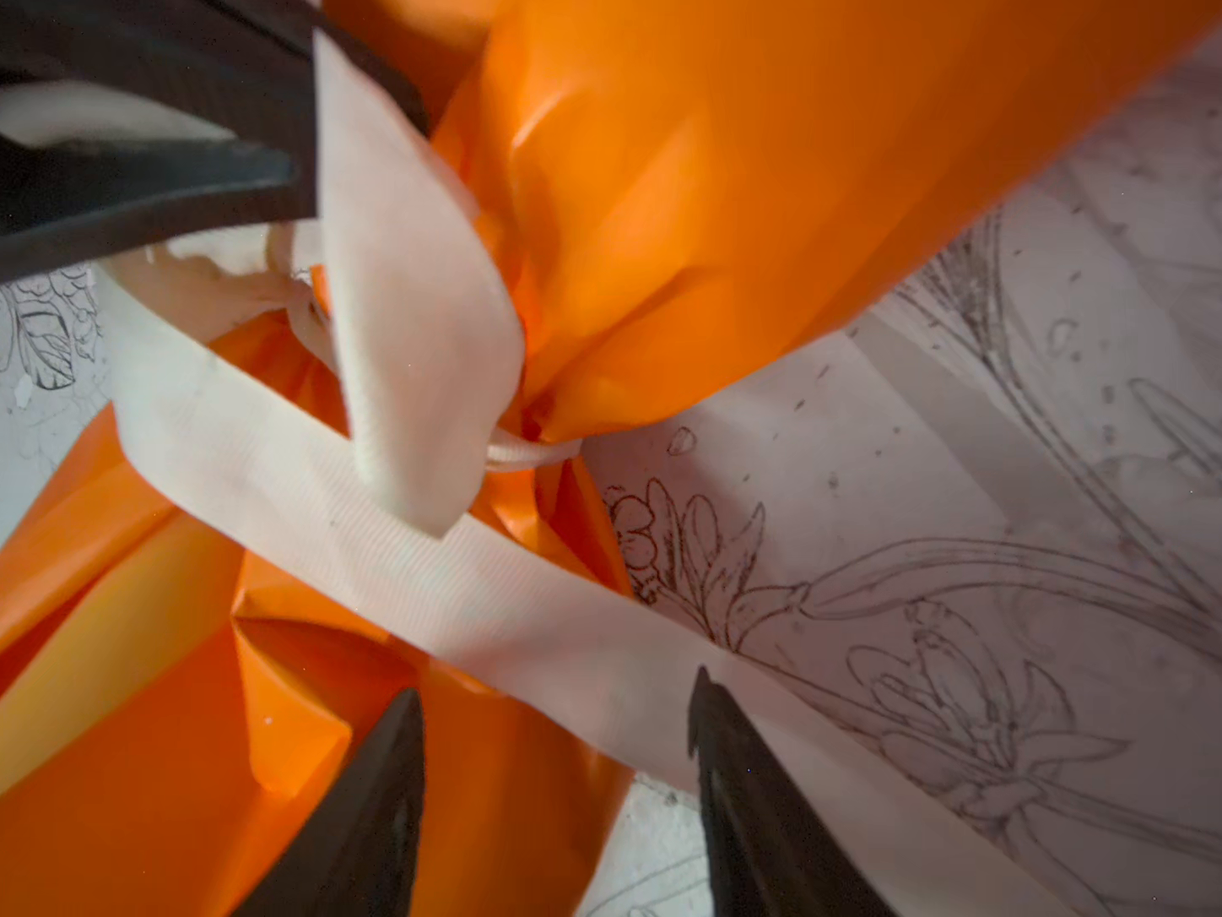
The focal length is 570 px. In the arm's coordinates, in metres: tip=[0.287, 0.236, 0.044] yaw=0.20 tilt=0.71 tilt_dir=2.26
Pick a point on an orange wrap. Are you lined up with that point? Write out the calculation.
Orange wrap: pixel (100, 756)
Spot straight below the gripper: (561, 709)
Gap right in the picture ≈ -0.066 m
Gap up in the picture ≈ -0.004 m
Picture right, in the arm's axes = (cos(yaw), sin(yaw)) = (cos(0.20), sin(0.20)) = (0.980, 0.199)
Picture up, in the arm's axes = (-sin(yaw), cos(yaw)) = (-0.199, 0.980)
Move = gap right × picture right + gap up × picture up = -0.066 × (0.980, 0.199) + (-0.004) × (-0.199, 0.980) = (-0.064, -0.017) m
Goal = tip + move = (0.287, 0.236) + (-0.064, -0.017) = (0.223, 0.219) m
Distance to move = √((-0.064)² + (-0.017)²) = 0.066 m
Lined up (within 0.02 m)? 0.066 ≥ 0.02, so no
